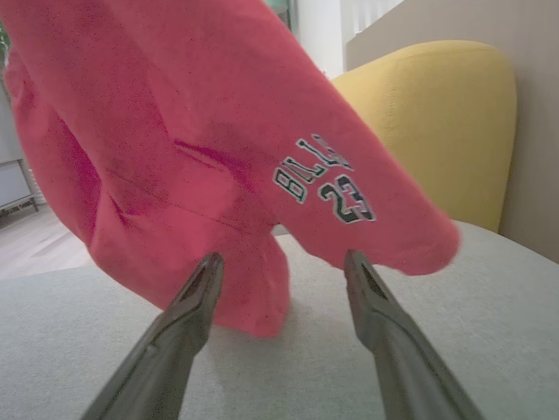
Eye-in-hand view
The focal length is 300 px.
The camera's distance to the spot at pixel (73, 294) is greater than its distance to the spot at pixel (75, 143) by 22.8 cm.
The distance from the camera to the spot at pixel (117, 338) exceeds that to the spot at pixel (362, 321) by 21.1 cm.
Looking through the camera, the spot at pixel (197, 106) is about 13.6 cm away.
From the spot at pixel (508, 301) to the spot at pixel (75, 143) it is 39.2 cm.
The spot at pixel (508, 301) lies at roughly 29.4 cm from the camera.
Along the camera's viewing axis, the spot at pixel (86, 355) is 27.6 cm out.
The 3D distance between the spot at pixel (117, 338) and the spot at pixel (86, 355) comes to 3.0 cm.
